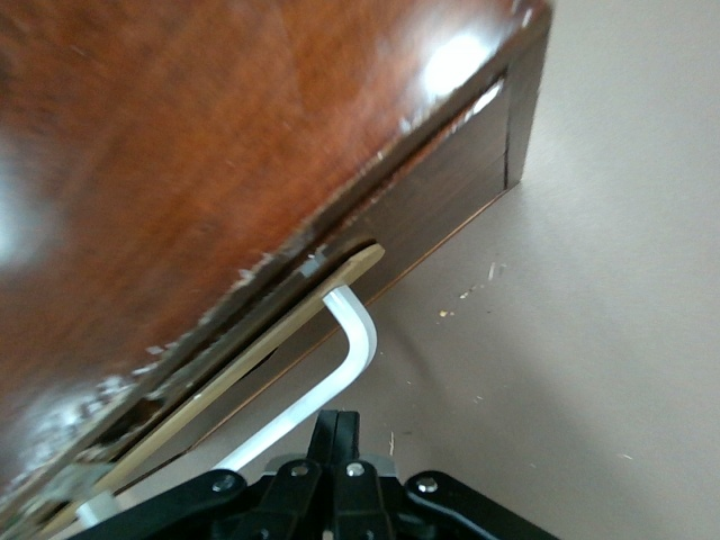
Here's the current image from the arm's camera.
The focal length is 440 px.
Between pixel column 95, row 197 and pixel column 623, row 205, the lens is nearest to pixel column 95, row 197.
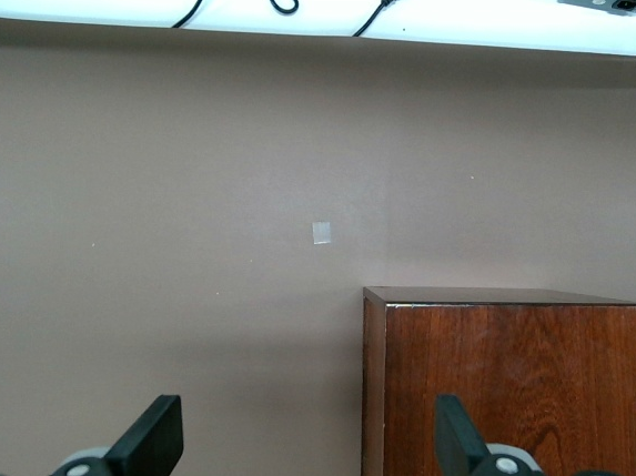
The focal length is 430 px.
Between pixel column 609, row 121 and pixel column 141, row 454, the lens is nearest to pixel column 141, row 454.
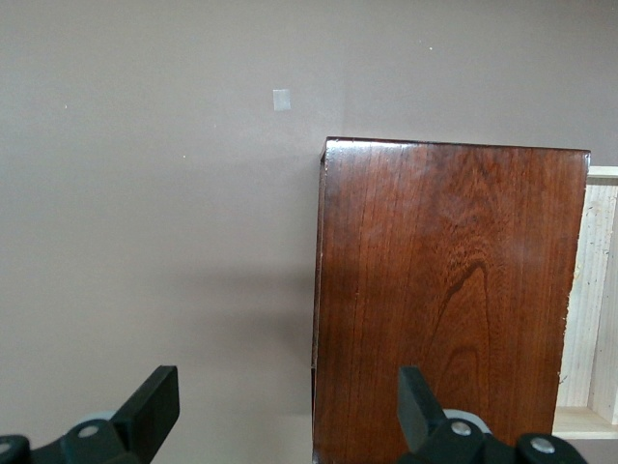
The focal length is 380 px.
Between pixel column 540, row 425 and pixel column 69, row 427, the lens is nearest to pixel column 540, row 425.
